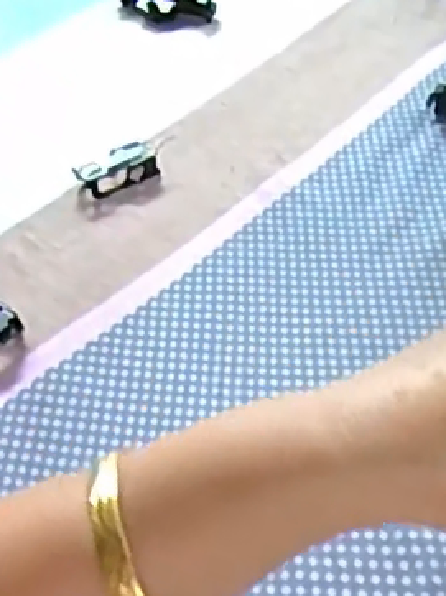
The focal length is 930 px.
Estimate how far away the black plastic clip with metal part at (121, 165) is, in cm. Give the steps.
Edge pixels: (77, 180), (156, 148)
True size ≈ 4.2 cm
Apparent size = √((156 - 77)² + (180 - 148)²) = 85 px
Distance from the camera = focal length · true size / apparent size = 930 · 4.2 / 85 = 46.0 cm
